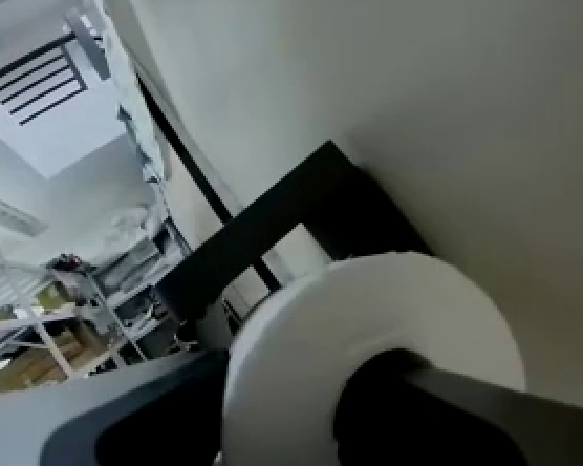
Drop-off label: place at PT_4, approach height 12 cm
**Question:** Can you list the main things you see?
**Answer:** I can see a white roll, a black bracket-like frame, a plain wall, cluttered shelves and my own gripper's fingers.

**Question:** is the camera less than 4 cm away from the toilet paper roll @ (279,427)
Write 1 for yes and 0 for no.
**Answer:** 0

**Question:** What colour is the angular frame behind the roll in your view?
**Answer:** The angular frame is black.

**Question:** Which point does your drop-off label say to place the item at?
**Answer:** PT_4

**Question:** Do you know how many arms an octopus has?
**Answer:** Eight arms

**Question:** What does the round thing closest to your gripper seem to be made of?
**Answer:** It seems to be made of soft paper wound into a roll.

